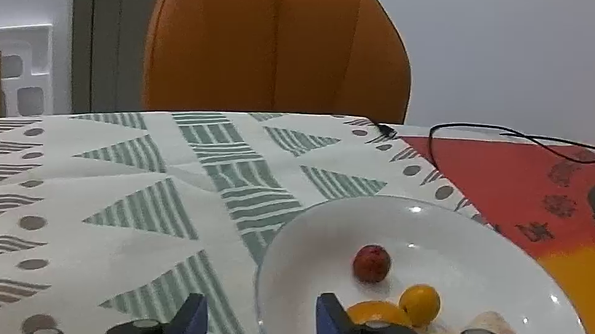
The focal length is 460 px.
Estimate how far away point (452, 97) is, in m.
1.07
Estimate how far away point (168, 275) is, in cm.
26.5
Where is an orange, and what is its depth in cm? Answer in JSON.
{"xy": [420, 302], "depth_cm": 24.7}
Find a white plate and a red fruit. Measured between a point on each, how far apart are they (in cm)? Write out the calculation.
White plate: pixel (477, 272), depth ~ 29.1 cm
Red fruit: pixel (372, 263), depth ~ 28.0 cm
Difference across the image ~ 8.2 cm
Depth difference = 29.1 - 28.0 = 1.1 cm
Distance = sqrt(difference across the image**2 + depth difference**2) = sqrt(8.2**2 + 1.1**2) = 8.3 cm
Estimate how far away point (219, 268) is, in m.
0.28
